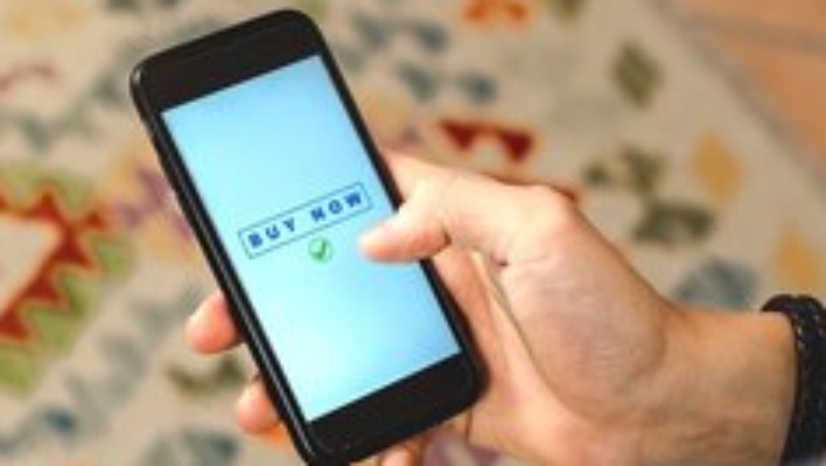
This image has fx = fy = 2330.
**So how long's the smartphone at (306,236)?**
The real-world length of the smartphone at (306,236) comes to approximately 14.5 cm.

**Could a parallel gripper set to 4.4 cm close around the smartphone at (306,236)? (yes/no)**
no

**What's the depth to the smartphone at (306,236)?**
From the viewpoint of this photo, the smartphone at (306,236) is 75.4 cm away.

